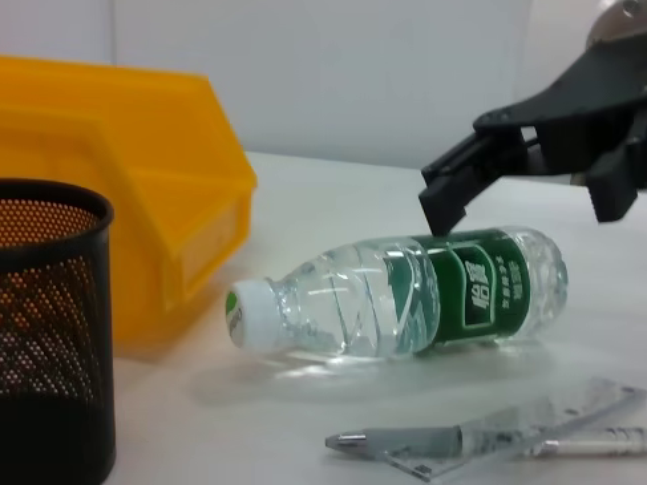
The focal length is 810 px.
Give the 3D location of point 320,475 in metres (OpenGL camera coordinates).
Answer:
(-0.001, -0.093, -0.322)

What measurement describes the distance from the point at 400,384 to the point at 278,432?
0.075 meters

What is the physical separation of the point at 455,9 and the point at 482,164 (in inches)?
17.19

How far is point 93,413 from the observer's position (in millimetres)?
297

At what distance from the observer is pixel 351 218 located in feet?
2.090

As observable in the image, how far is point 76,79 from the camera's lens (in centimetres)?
49.4

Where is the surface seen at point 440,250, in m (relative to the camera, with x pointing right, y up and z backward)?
(0.059, -0.004, -0.410)

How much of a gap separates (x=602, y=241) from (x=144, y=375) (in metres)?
0.386

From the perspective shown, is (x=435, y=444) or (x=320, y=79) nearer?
(x=435, y=444)

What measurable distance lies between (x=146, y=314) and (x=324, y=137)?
465 mm

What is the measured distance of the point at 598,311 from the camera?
1.632ft

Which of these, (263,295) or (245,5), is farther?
(245,5)

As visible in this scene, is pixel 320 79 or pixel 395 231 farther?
pixel 320 79

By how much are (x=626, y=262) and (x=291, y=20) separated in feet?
1.286

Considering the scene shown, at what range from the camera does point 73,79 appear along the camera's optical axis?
49.4 centimetres

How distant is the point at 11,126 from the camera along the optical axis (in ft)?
1.218

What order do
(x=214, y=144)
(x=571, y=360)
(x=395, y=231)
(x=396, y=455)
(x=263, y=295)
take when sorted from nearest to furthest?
1. (x=396, y=455)
2. (x=263, y=295)
3. (x=571, y=360)
4. (x=214, y=144)
5. (x=395, y=231)

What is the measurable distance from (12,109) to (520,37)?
1.756 feet

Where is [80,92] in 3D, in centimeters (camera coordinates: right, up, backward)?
(-14.9, 9.2, -49.5)

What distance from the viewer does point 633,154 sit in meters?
0.317

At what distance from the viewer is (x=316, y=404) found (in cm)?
37.3

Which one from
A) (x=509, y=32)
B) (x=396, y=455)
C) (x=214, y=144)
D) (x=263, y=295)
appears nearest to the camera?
(x=396, y=455)

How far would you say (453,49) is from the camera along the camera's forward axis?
78.1 centimetres
